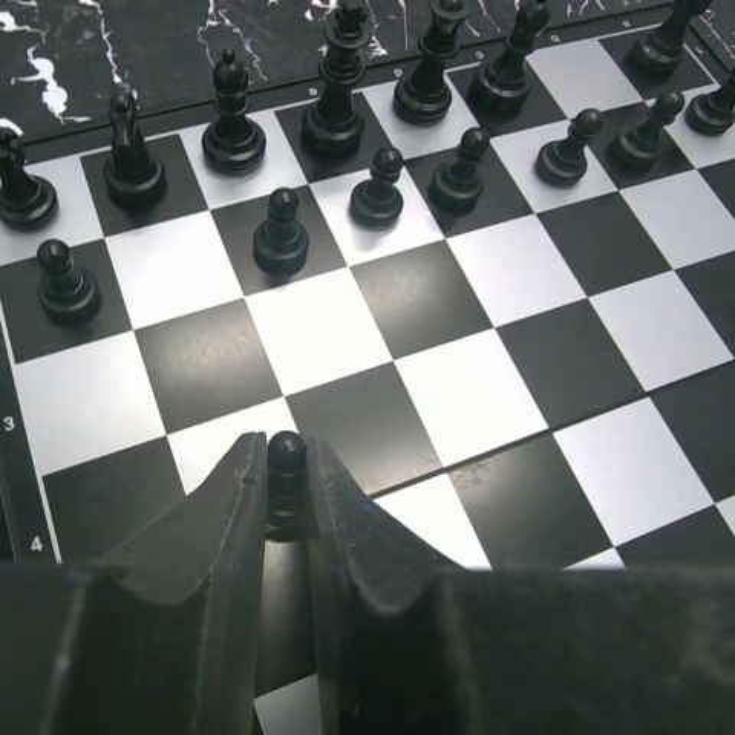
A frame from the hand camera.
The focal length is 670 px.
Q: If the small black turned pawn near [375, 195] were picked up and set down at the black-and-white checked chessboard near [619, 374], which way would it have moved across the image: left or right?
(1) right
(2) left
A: 1
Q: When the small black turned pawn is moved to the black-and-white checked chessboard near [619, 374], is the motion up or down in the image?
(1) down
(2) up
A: 1
